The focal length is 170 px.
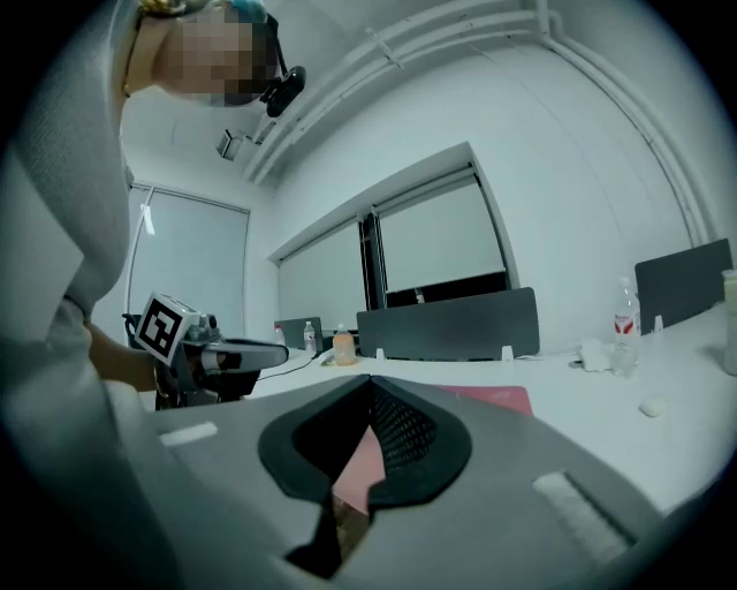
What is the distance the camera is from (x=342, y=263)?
1303mm

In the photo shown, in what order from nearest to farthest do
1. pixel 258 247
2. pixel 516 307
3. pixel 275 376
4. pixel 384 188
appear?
pixel 516 307 < pixel 275 376 < pixel 384 188 < pixel 258 247

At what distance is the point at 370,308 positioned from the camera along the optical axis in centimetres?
114.9

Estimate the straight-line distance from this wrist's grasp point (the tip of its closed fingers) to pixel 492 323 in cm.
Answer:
61.5

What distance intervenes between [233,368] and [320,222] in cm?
135.7

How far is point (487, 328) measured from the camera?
54.3cm

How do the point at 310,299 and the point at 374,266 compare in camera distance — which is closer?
the point at 374,266

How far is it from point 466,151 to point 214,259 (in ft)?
7.372

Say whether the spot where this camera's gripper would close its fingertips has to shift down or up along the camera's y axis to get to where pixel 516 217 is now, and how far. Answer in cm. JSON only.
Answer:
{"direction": "up", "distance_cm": 34.3}

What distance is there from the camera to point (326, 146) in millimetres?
1365

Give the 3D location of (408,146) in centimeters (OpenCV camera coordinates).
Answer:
(22.1, -85.0, 84.8)

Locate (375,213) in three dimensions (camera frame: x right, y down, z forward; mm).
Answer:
(35, -540, 1172)

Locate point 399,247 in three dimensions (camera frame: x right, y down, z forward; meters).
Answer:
(0.179, -0.272, 1.078)

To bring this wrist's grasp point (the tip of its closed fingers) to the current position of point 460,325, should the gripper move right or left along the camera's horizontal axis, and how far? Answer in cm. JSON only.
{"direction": "right", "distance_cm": 34.3}

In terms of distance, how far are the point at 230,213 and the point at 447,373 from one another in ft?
7.866

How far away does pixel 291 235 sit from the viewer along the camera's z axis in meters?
1.532

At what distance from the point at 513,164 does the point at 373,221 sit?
0.922 metres

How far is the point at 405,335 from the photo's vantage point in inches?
29.26

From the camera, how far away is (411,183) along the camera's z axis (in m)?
0.973

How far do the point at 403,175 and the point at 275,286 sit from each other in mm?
1757

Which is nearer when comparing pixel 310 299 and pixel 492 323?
pixel 492 323

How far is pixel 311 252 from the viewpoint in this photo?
1.559 metres

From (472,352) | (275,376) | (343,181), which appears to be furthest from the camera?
(343,181)

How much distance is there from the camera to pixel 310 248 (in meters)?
1.576

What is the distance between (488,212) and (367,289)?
0.860 m

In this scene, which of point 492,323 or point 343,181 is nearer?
point 492,323

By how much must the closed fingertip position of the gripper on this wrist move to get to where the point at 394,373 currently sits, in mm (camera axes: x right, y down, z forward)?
(95, 266, 507)
